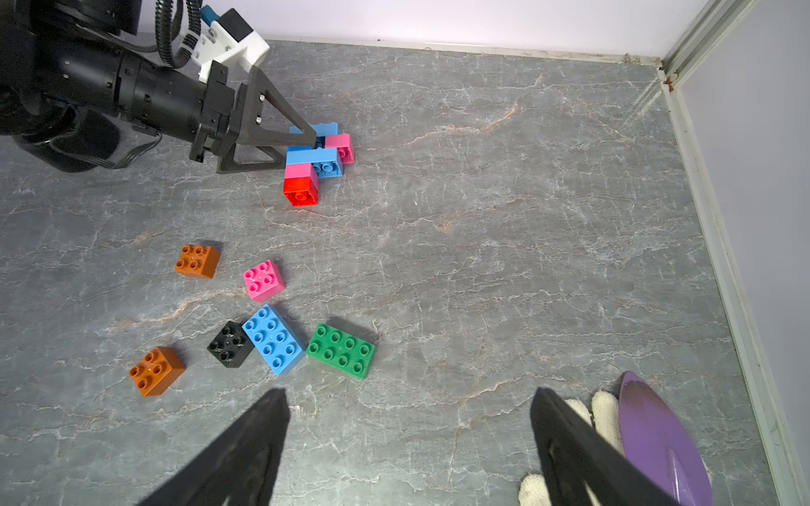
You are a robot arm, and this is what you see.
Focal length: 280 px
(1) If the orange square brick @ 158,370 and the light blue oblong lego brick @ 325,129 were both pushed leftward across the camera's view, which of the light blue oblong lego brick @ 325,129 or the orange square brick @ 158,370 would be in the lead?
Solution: The orange square brick.
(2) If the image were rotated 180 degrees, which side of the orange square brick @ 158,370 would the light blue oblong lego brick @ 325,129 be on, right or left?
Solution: Left.
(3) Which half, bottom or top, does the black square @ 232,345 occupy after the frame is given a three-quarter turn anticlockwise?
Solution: Top.
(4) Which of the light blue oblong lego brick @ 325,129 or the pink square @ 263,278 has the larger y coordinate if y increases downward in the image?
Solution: The pink square.
